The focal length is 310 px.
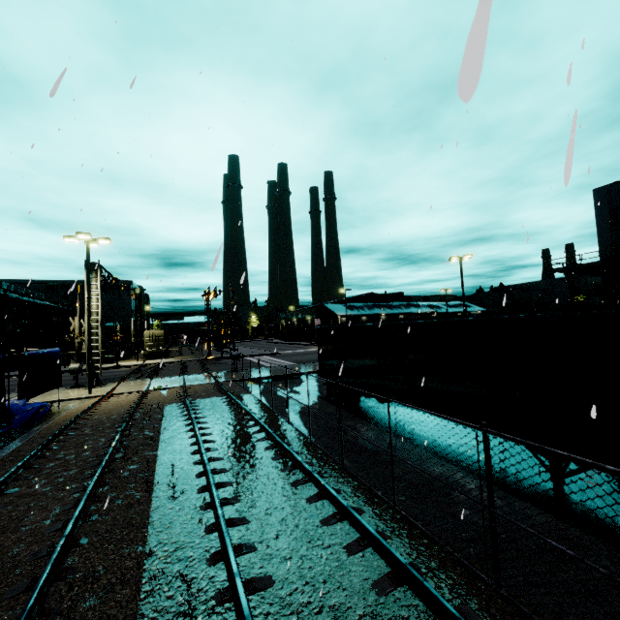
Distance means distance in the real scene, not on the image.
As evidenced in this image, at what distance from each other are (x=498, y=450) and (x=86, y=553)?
10046 mm

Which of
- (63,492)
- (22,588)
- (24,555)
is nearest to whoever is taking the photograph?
(22,588)

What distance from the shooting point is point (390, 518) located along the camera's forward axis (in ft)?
18.3

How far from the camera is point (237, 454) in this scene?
8688 millimetres

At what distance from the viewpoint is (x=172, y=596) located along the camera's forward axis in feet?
13.7

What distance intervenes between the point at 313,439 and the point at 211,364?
28.1m

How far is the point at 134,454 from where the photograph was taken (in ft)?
29.8

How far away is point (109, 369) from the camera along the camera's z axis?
36.1m

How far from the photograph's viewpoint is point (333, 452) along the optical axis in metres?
8.84

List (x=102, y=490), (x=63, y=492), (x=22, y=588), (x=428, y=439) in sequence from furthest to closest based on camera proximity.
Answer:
(x=428, y=439) → (x=63, y=492) → (x=102, y=490) → (x=22, y=588)

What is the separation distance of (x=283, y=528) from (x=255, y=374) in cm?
1923

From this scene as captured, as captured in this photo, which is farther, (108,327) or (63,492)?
(108,327)

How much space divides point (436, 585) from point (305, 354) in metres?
39.4

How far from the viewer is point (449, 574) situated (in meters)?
4.27

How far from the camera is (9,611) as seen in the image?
3.99m

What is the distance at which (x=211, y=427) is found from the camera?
36.8 feet

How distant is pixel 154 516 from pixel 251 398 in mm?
9908

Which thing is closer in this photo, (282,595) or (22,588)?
(282,595)

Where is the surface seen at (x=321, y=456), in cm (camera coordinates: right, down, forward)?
(30, 399, 844)

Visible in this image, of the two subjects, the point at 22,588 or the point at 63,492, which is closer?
the point at 22,588

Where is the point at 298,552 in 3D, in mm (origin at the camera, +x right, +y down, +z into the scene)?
(-172, 3755, 4797)

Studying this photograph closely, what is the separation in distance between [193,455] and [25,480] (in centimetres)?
391

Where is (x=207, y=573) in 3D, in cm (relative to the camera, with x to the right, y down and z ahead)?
(-147, 378, 446)
